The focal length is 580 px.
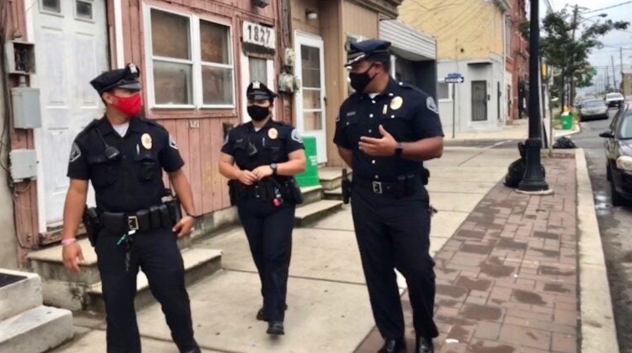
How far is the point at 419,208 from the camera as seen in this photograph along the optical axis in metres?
3.50

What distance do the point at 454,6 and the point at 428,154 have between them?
87.7ft

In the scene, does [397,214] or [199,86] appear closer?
[397,214]

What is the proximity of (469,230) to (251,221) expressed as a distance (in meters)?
4.02

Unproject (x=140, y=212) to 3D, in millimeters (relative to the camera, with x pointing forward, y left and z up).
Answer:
(3156, 948, -197)

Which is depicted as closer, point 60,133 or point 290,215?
point 290,215

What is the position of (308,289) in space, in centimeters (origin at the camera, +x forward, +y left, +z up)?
(513, 7, -100)

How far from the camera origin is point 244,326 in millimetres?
4283

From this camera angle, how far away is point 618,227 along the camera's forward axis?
8.02 meters

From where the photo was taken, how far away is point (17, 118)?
15.1 ft

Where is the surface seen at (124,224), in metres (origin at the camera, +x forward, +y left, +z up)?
(3.14, 1.03, -0.26)

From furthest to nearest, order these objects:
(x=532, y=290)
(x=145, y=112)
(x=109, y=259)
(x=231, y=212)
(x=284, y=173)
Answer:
(x=231, y=212) > (x=145, y=112) > (x=532, y=290) > (x=284, y=173) > (x=109, y=259)

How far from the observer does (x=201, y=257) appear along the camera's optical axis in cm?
544

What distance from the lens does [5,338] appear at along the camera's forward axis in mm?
3552

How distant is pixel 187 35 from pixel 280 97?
2.43 metres

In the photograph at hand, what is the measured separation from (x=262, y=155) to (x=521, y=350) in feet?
7.13

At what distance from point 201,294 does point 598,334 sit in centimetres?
310

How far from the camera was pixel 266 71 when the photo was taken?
845cm

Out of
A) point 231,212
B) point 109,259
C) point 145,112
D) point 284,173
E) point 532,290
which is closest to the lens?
point 109,259

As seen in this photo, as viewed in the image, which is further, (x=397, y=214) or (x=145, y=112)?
(x=145, y=112)

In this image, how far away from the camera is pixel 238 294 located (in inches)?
197

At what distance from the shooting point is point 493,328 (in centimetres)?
419

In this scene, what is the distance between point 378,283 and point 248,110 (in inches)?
59.9
